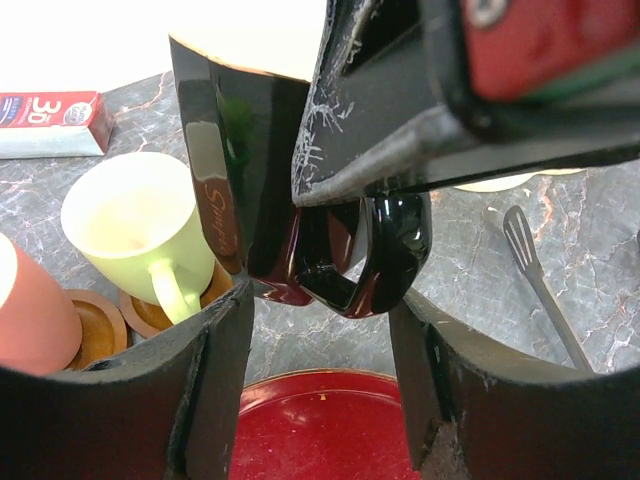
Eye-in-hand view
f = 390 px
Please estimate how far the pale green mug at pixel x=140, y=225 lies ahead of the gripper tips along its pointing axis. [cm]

11.4

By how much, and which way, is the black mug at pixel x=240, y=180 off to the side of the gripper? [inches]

left 0.8

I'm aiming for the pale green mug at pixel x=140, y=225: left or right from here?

left

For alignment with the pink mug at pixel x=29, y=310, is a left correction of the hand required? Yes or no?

yes

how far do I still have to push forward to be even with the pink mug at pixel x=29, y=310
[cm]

3.4

